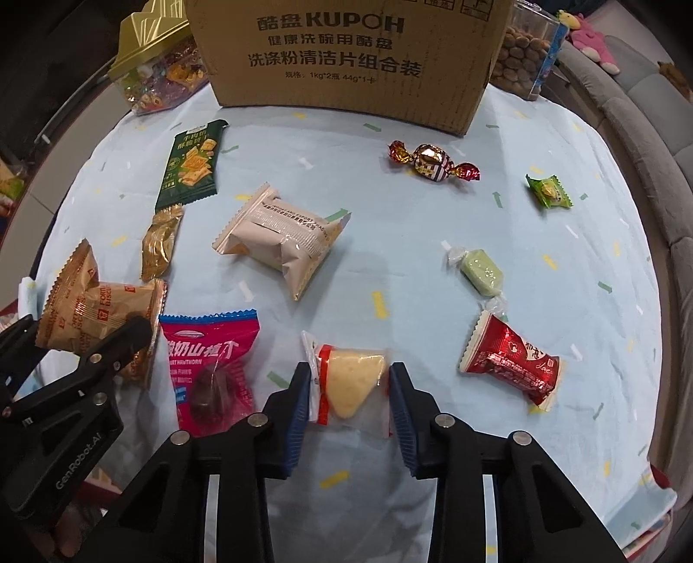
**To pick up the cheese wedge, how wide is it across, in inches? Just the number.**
0.9

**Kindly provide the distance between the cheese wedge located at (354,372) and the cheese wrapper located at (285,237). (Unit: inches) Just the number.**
2.7

